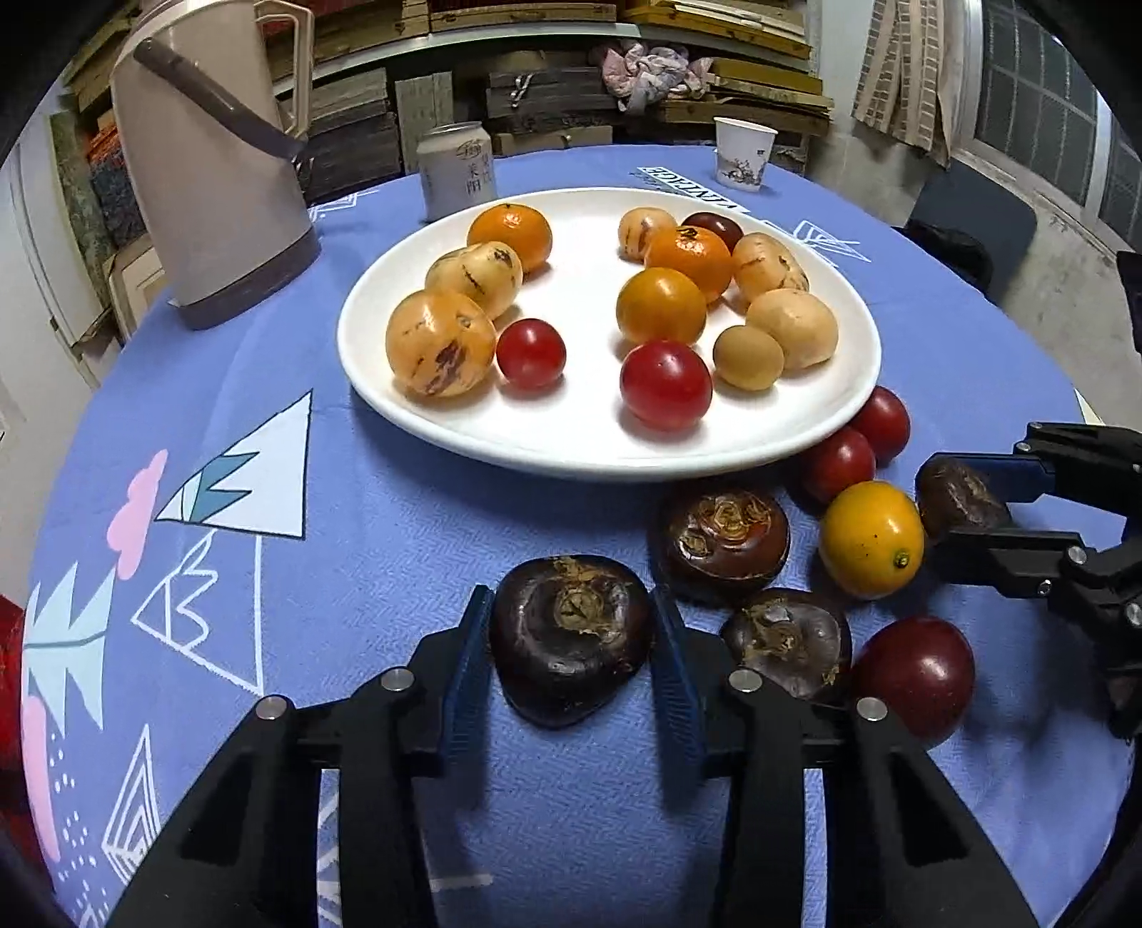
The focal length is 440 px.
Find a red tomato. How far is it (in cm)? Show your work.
Location: (664, 381)
Edge pixels: (620, 385), (711, 385)
Size in the image = 711 − 620 = 91 px
Physical size ≈ 3.1 cm
Distance = focal length × physical size ÷ size in the image = 440 × 3.1 ÷ 91 = 15.0 cm
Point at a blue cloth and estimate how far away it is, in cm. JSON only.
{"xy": [564, 829], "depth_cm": 8.9}
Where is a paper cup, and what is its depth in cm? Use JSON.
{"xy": [743, 153], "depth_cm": 35.5}
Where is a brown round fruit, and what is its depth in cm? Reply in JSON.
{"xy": [437, 336], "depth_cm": 14.1}
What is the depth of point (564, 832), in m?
0.089
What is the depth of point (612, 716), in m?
0.108
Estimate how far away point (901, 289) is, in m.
0.261
